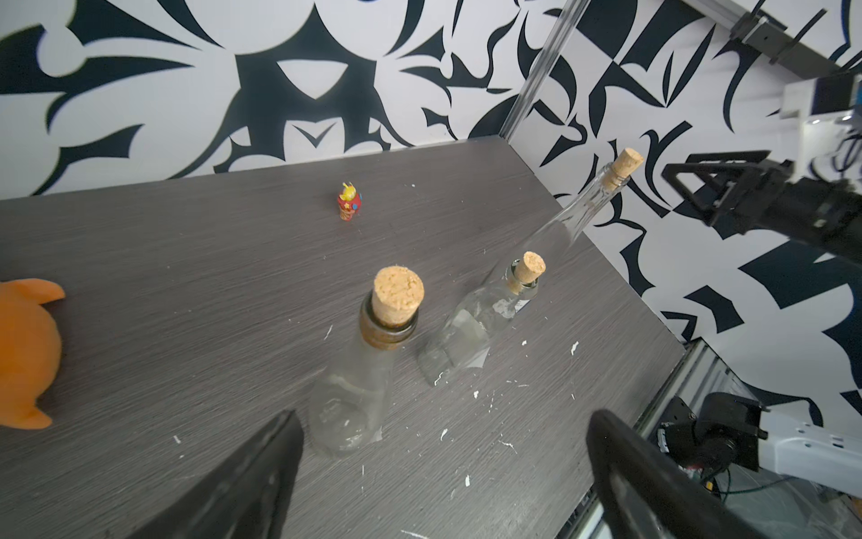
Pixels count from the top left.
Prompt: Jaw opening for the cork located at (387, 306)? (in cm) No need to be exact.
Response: 2 cm

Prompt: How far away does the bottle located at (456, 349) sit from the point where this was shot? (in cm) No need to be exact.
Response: 36 cm

